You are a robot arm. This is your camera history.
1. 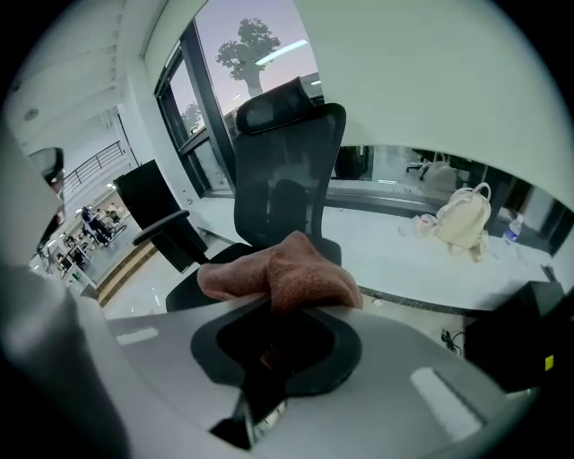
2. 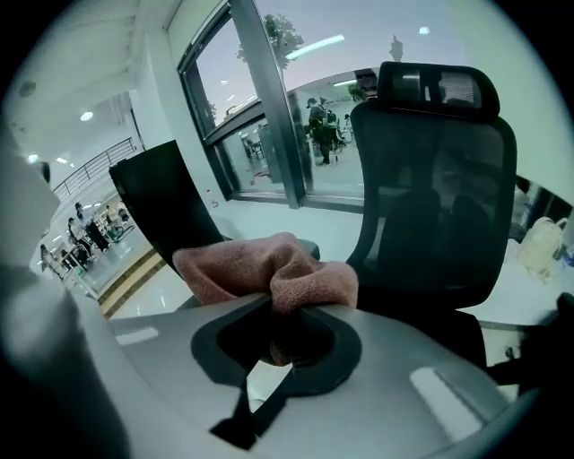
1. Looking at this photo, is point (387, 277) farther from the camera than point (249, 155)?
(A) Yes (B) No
B
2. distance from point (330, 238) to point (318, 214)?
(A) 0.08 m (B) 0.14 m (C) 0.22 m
C
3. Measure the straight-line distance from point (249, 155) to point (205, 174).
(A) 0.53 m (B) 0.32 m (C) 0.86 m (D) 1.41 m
A
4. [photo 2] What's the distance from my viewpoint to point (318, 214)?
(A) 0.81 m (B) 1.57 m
A
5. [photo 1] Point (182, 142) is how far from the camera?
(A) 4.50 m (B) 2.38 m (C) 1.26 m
C
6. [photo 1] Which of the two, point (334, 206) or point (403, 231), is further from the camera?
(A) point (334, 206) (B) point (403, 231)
A
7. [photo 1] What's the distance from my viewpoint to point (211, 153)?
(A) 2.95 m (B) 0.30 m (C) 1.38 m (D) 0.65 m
C
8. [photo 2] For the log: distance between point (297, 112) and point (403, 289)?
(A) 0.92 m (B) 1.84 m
A
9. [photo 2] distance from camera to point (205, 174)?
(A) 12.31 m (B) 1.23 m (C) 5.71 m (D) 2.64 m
B
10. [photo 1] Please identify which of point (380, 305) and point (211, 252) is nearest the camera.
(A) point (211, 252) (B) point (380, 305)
B
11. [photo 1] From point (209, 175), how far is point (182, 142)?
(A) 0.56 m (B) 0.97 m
A
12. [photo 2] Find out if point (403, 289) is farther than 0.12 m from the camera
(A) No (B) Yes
B
